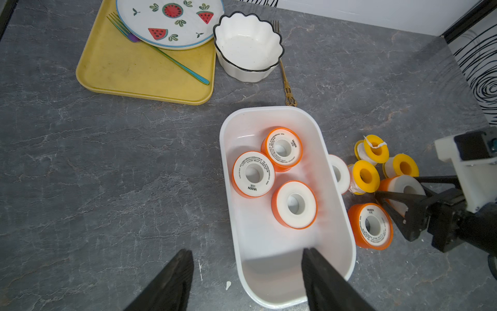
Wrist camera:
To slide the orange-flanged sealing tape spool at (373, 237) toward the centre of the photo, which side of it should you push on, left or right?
right

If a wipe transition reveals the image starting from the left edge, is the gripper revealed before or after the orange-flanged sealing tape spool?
before

